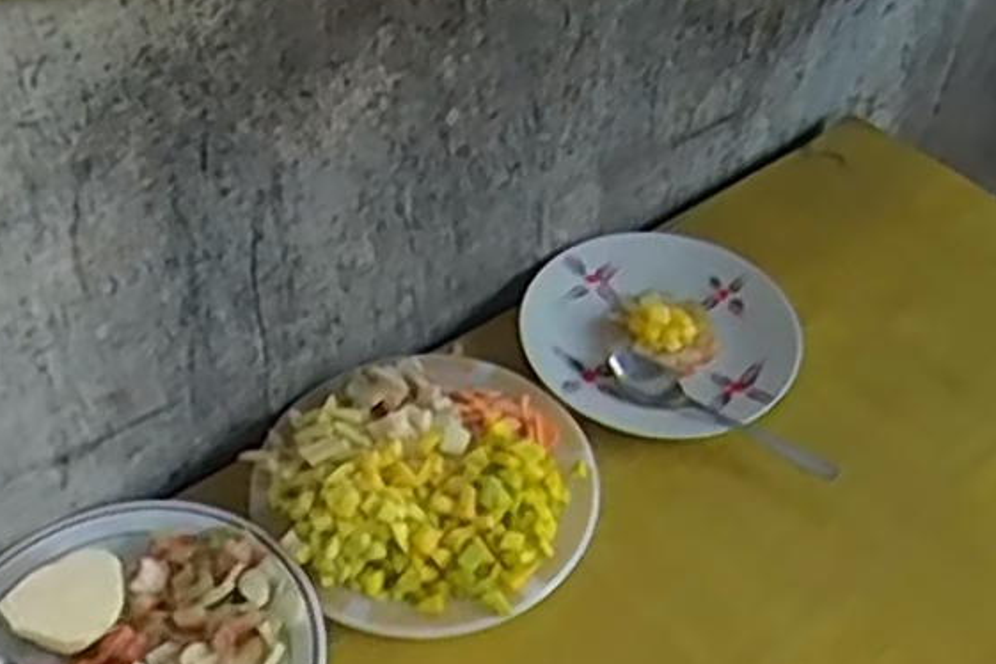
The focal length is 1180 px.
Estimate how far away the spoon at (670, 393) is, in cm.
83.5
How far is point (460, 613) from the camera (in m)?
0.754
